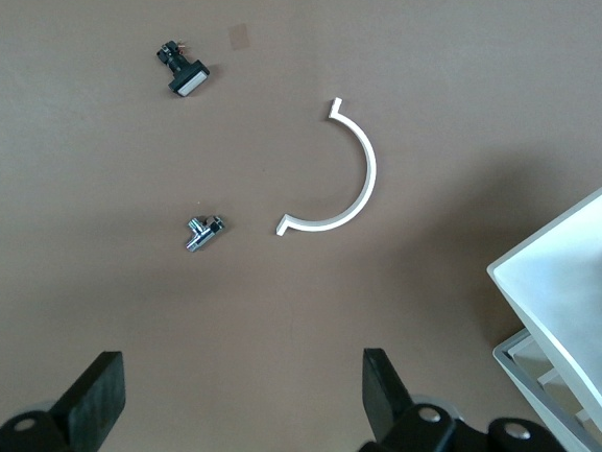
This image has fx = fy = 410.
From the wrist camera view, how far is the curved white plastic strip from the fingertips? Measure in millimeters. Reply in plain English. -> It's 385 millimeters.
